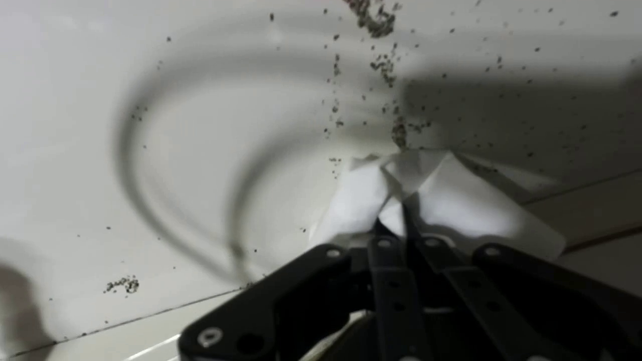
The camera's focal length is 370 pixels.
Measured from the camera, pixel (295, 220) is 167 millimeters away.
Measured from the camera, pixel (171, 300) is 185 millimeters away.
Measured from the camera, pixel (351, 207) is 141 millimeters away.
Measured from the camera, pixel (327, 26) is 123 millimeters away.
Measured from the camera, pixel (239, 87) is 131 millimeters away.
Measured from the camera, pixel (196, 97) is 130 millimeters away.
